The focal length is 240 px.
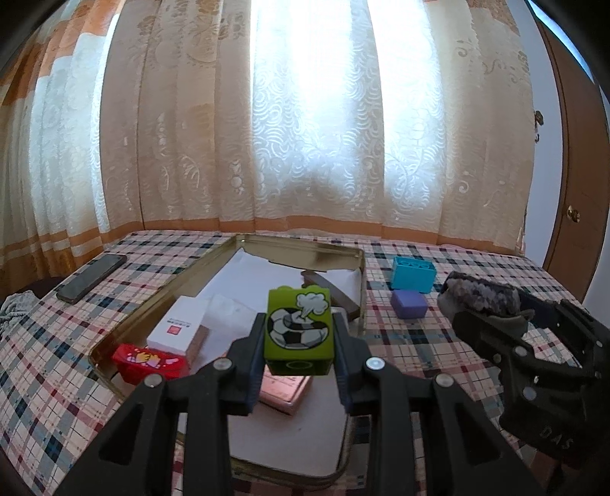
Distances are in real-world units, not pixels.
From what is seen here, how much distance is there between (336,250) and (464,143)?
1.322 ft

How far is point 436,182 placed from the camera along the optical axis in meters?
0.42

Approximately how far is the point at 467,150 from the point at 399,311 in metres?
0.42

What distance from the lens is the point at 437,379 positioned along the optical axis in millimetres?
64

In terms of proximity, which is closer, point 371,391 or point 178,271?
point 371,391

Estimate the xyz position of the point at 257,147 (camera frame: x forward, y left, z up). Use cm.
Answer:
(40.9, 7.8, 21.9)

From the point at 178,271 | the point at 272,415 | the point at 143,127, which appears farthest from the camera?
the point at 143,127

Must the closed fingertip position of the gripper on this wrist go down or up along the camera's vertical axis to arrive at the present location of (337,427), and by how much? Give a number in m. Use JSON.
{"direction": "down", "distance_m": 0.083}

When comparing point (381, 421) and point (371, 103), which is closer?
point (381, 421)

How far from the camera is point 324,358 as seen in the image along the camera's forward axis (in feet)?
0.31

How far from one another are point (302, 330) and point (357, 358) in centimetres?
3.0

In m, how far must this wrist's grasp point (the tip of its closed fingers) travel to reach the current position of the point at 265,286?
0.18

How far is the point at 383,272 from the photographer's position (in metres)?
0.36

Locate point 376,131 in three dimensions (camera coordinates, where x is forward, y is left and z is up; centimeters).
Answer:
(37.7, -14.9, 24.6)

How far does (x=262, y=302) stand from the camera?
0.27 metres

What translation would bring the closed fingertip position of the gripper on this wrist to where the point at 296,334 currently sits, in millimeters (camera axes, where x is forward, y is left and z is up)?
(-29, 0, 2)

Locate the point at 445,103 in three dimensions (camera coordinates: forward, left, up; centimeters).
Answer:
(33.6, -31.2, 33.4)

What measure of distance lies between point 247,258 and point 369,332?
0.21 metres

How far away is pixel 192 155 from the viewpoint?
43.3 centimetres

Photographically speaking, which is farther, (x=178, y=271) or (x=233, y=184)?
(x=233, y=184)

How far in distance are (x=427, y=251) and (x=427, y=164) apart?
0.615 ft

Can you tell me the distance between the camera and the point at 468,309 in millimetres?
102

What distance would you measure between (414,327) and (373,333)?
56 millimetres

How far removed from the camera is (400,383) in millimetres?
65

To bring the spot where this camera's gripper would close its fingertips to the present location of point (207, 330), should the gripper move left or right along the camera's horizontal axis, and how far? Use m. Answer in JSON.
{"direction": "left", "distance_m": 0.091}

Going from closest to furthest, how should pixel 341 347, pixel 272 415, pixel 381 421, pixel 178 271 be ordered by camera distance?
pixel 381 421 → pixel 341 347 → pixel 272 415 → pixel 178 271

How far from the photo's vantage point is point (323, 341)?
0.10 m
